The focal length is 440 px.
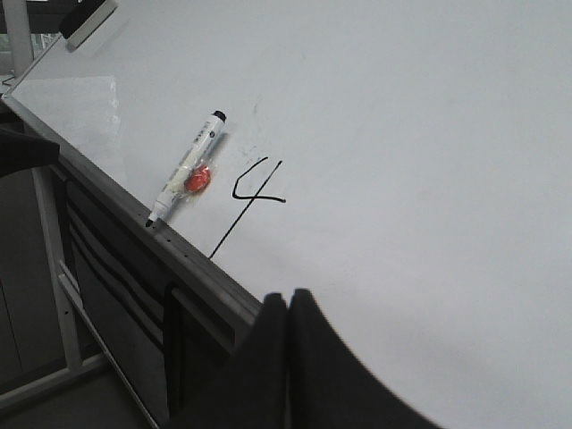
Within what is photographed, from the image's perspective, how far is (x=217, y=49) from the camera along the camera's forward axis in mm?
534

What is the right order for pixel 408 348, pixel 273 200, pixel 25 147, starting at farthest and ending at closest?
pixel 25 147 > pixel 273 200 > pixel 408 348

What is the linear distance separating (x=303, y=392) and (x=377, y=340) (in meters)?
0.205

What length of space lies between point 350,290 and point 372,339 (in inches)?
1.38

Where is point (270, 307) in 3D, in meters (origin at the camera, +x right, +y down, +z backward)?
(-0.004, 0.024, -0.100)

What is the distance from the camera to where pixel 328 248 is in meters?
0.317

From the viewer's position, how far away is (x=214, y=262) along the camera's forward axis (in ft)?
1.200

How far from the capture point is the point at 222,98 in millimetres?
478

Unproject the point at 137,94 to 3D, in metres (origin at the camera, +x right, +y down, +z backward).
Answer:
(-0.202, -0.147, -0.584)

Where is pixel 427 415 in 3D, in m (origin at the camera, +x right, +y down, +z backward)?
(0.074, 0.112, -0.236)

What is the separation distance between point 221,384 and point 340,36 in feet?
1.346

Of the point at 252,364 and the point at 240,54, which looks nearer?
the point at 252,364

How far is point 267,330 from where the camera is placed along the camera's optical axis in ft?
0.296

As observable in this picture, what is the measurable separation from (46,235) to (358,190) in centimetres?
98.5

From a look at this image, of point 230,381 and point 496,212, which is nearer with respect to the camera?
point 230,381

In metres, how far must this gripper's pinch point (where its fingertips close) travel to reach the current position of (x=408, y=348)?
0.163

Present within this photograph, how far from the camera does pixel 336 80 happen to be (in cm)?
40.1

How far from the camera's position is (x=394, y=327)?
266 millimetres

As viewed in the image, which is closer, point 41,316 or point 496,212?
point 496,212

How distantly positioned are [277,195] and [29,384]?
1.204 meters

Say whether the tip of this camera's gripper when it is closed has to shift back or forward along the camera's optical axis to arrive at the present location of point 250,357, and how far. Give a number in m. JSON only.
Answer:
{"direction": "back", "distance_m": 0.037}

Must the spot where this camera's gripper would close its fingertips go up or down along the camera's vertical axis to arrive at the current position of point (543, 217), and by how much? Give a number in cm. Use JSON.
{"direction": "up", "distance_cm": 2.5}

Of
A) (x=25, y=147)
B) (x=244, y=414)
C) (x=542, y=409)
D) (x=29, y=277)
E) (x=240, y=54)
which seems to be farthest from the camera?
(x=29, y=277)

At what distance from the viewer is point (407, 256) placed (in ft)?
0.932

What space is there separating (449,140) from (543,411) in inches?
6.90

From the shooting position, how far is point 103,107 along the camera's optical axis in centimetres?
61.6

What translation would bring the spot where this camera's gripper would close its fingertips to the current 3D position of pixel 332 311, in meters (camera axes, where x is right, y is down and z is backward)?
(0.028, 0.039, -0.175)
